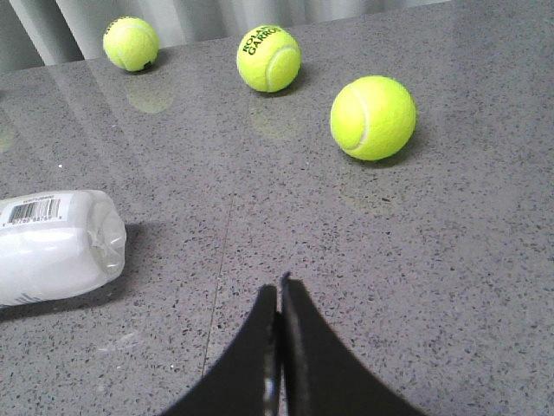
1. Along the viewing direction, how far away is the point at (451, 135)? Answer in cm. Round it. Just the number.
37
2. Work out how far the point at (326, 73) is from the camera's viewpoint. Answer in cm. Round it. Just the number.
48
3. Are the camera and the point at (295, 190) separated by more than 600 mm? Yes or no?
No.
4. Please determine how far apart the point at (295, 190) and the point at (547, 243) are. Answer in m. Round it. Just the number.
0.18
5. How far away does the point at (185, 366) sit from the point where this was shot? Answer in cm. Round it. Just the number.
26
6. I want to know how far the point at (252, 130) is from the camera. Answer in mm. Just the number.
425
